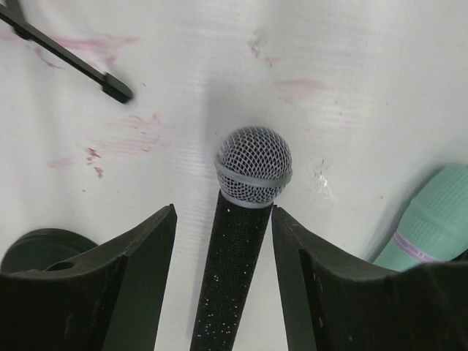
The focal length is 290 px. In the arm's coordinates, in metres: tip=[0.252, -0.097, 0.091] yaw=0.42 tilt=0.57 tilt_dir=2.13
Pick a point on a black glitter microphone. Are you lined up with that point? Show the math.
Black glitter microphone: pixel (252, 164)
Where the gripper would land: (229, 197)
Offset right in the picture ~ 0.014 m
Offset up in the picture ~ 0.021 m
Picture right, in the arm's axes = (cos(yaw), sin(yaw)) = (cos(0.42), sin(0.42)) = (0.913, 0.408)
Picture up, in the arm's axes = (-sin(yaw), cos(yaw)) = (-0.408, 0.913)
Move = offset right * picture right + offset up * picture up = 0.014 * (0.913, 0.408) + 0.021 * (-0.408, 0.913) = (0.004, 0.025) m
Target = tip + move = (0.252, -0.097) + (0.004, 0.025) = (0.256, -0.072) m
Distance to move = sqrt(0.004**2 + 0.025**2) = 0.025 m
Lined up (within 0.02 m)? 0.025 >= 0.02, so no
